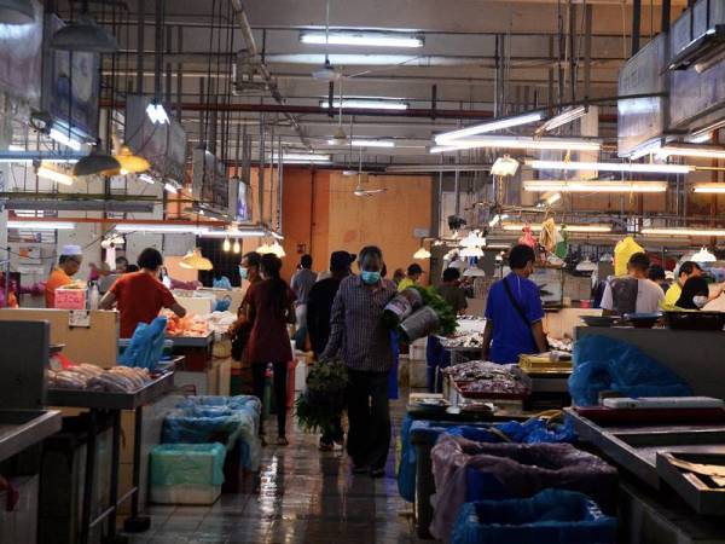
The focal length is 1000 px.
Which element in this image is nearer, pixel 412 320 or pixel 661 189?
pixel 412 320

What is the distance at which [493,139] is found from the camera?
806cm

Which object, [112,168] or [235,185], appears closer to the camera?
[112,168]

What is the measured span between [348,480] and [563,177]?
214 inches

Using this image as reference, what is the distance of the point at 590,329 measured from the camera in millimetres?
5340

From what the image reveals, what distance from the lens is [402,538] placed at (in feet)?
21.7

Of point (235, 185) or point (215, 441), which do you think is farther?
point (235, 185)

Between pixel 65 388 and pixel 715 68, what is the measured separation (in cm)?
396

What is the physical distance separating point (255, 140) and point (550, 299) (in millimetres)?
11135

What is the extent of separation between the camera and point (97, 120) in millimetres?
8250

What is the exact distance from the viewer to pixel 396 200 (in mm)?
28859

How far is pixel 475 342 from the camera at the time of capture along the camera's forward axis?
11156mm

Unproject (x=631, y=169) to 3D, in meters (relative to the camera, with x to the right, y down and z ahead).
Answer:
(2.57, -0.98, 9.53)

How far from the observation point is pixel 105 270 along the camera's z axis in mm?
20234

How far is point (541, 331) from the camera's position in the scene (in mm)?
8070

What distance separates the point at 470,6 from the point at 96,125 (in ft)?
21.0

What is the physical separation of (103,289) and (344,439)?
7.82 meters

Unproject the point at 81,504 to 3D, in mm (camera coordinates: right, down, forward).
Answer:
(-1673, 1385, 5941)

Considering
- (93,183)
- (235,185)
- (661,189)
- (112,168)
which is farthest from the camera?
(93,183)

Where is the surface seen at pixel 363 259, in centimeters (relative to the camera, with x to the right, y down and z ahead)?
(1, -11, 839)

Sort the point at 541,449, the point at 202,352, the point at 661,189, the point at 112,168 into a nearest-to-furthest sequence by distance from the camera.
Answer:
the point at 541,449 < the point at 112,168 < the point at 202,352 < the point at 661,189

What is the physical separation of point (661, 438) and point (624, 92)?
455 cm

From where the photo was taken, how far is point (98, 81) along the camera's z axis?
328 inches
